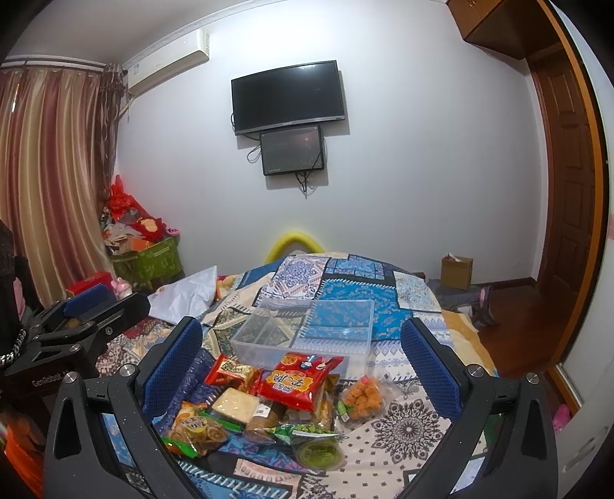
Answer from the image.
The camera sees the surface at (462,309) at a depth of 116 cm.
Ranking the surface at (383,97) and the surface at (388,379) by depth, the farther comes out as the surface at (383,97).
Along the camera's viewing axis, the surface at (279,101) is 128 cm out.
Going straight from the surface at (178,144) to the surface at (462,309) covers 230 cm.
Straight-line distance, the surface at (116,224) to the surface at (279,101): 162 cm.
